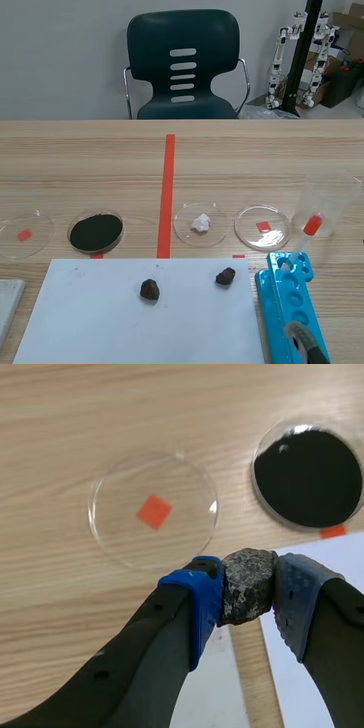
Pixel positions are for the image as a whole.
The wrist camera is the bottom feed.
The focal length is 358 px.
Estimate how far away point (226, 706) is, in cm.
22.2
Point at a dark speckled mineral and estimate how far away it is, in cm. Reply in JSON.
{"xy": [249, 585], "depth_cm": 13.6}
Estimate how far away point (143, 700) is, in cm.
8.4
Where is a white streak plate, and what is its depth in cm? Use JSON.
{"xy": [216, 696], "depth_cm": 22.3}
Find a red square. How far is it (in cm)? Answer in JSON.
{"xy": [154, 510], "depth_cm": 25.2}
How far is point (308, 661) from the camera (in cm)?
12.6
